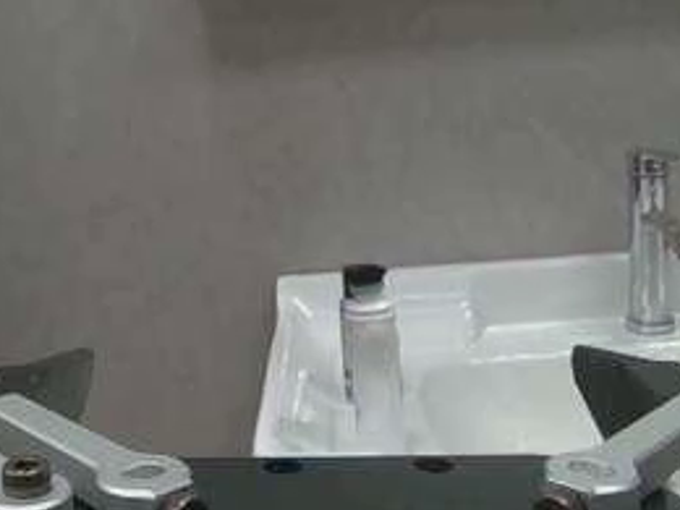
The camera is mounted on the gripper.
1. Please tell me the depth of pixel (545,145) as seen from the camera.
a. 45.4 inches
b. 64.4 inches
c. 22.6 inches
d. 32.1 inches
a
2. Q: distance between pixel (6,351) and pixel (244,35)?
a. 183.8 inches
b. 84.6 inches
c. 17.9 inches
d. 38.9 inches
c
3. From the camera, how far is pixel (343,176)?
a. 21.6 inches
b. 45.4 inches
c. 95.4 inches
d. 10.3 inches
b
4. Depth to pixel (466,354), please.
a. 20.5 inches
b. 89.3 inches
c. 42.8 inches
c
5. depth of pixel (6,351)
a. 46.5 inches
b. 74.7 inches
a
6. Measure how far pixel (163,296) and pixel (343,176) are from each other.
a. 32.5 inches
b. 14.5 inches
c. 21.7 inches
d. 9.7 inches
d
